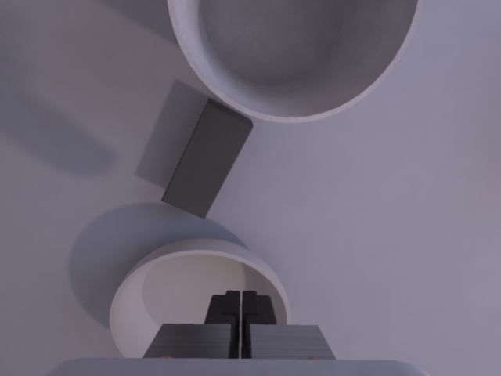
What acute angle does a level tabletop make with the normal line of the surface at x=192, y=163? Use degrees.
Roughly 90°.
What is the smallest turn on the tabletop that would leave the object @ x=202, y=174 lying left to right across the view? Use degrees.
Roughly 62°.
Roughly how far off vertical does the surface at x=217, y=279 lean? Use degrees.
Roughly 90°.
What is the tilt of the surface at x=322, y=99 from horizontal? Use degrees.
Roughly 87°.
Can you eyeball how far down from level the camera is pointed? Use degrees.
Roughly 67°.
